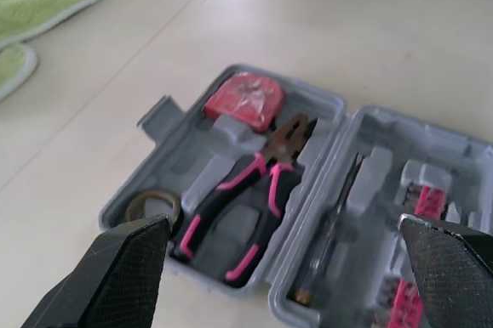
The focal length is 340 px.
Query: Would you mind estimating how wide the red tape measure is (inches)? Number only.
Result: 2.3
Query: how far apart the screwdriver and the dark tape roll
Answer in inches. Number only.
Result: 5.2
